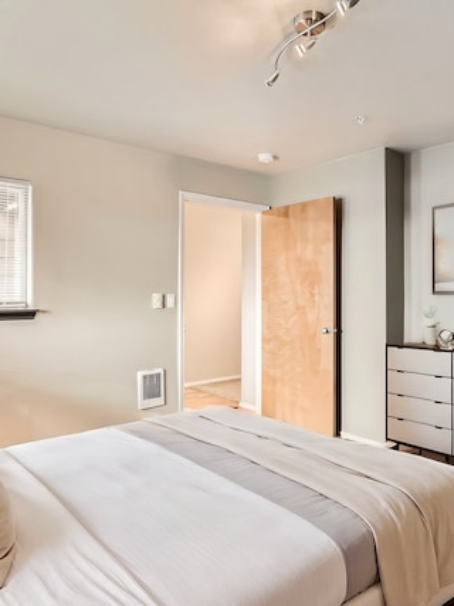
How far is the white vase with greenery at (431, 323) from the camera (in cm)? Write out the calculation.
Edge pixels: (431, 305), (432, 345)
Physical size ≈ 32.9 cm
Size in the image = sqrt((432 - 431)^2 + (345 - 305)^2) = 40 px
Focal length ≈ 470 px
Distance from the camera = focal length * physical size / size in the image = 470 * 32.9 / 40 = 386.6 cm
